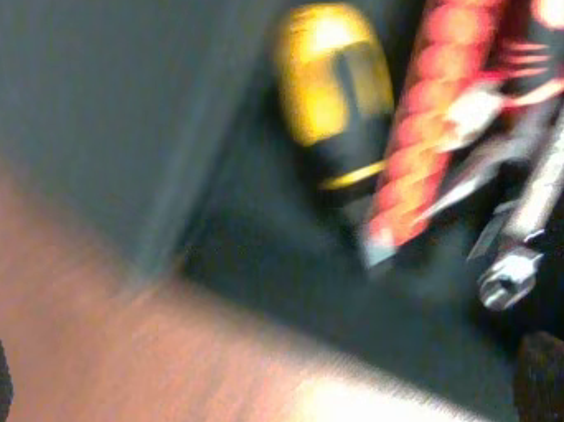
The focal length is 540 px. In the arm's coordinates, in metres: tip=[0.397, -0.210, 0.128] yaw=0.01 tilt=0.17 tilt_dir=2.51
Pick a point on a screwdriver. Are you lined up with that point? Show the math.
Screwdriver: pixel (335, 83)
Where the gripper would land: (307, 152)
Offset right in the image ~ 0.009 m
Offset up in the image ~ 0.027 m
Image right, in the arm's axes = (cos(yaw), sin(yaw)) = (cos(0.01), sin(0.01)) = (1.000, 0.010)
Image up, in the arm's axes = (-sin(yaw), cos(yaw)) = (-0.010, 1.000)
Move = offset right * image right + offset up * image up = 0.009 * (1.000, 0.010) + 0.027 * (-0.010, 1.000) = (0.009, 0.027) m
Goal = tip + move = (0.397, -0.210) + (0.009, 0.027) = (0.406, -0.183) m
Distance to move = sqrt(0.009**2 + 0.027**2) = 0.028 m
Lined up (within 0.02 m)? 0.028 >= 0.02, so no
